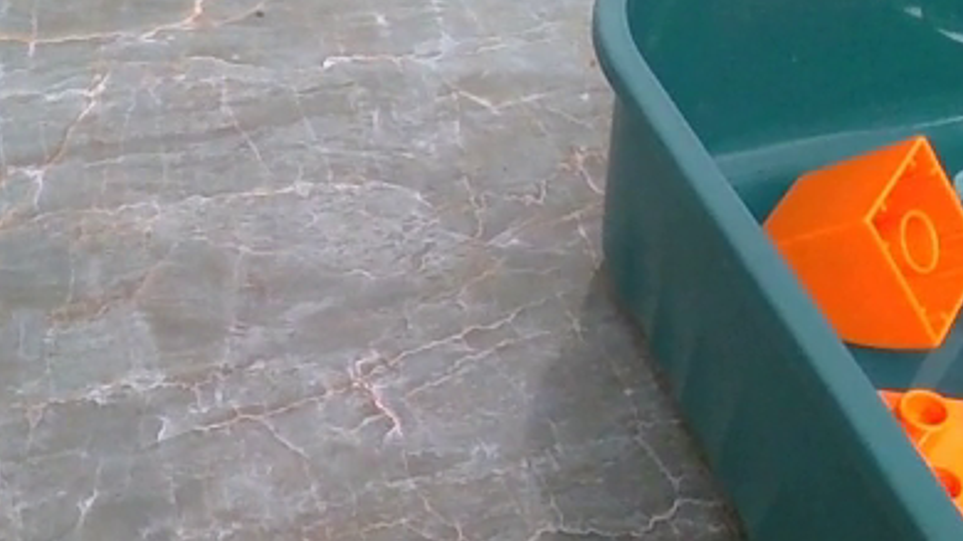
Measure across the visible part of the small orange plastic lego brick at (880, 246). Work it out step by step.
True size ≈ 4.3 cm
Edge pixels: (836, 166), (934, 344)
Apparent size = √((934 - 836)² + (344 - 166)²) = 203 px
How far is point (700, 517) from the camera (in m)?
0.18
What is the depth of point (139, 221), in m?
0.24
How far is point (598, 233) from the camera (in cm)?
23.3
